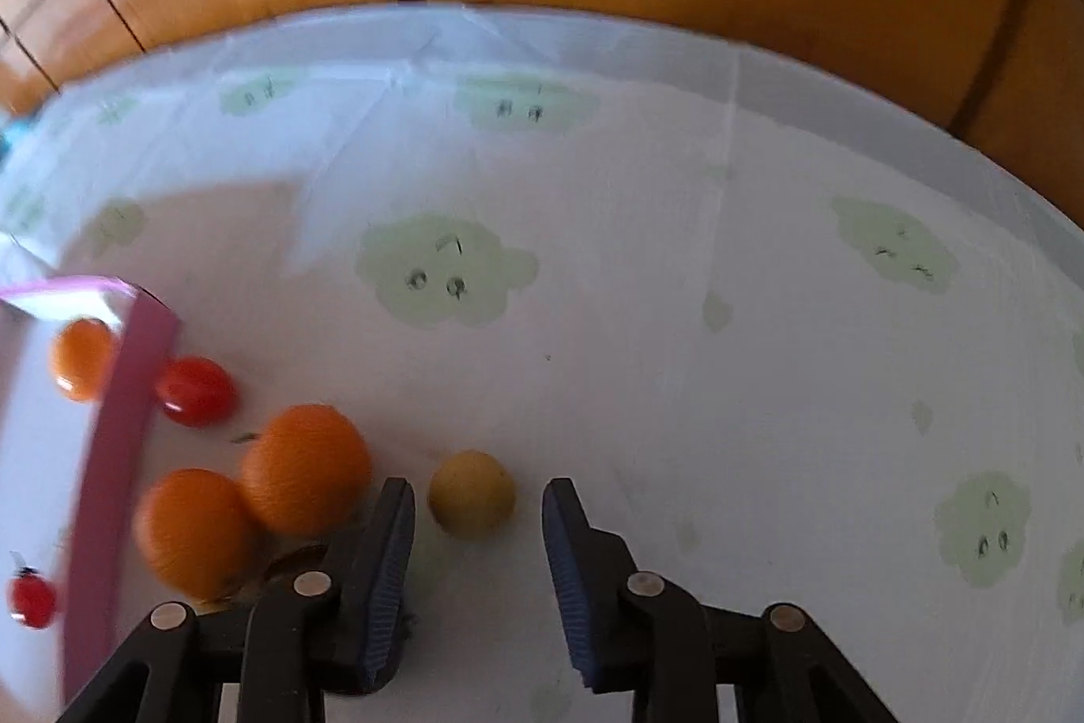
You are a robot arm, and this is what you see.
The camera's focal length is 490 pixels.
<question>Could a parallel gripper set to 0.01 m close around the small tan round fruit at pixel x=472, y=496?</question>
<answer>no</answer>
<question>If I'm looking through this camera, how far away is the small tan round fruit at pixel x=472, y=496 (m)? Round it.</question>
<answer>0.12 m</answer>
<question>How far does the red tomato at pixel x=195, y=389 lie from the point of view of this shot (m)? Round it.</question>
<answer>0.15 m</answer>
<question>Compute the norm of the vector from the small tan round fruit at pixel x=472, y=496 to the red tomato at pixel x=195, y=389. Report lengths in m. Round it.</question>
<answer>0.10 m</answer>
